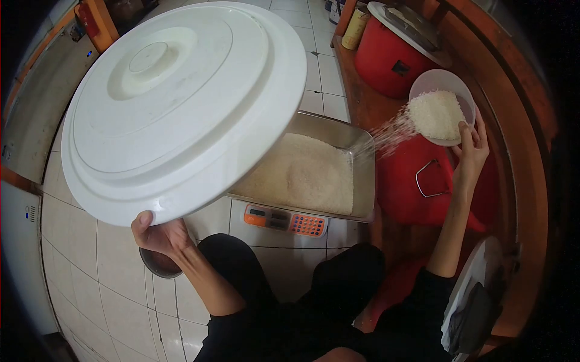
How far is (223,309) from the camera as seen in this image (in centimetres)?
26.7

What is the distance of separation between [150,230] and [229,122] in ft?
0.552

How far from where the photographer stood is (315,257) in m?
0.706

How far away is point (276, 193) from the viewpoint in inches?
21.82

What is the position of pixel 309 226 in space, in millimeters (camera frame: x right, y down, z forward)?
(114, 175, 674)

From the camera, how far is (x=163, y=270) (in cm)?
54.4

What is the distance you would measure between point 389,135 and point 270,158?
38.0 cm

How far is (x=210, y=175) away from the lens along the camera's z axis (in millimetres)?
193

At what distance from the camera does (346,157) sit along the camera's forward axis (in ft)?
2.310

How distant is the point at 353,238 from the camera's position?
739mm

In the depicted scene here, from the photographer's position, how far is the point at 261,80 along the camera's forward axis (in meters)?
0.214

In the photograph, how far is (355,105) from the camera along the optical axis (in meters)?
0.825

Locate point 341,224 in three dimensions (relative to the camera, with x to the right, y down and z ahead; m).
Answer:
(0.269, 0.193, 0.760)

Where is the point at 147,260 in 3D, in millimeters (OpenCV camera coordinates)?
(-513, 313, 538)

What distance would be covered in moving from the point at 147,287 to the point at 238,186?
65.4cm

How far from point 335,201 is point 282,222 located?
0.206 m

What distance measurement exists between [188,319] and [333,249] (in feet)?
2.326
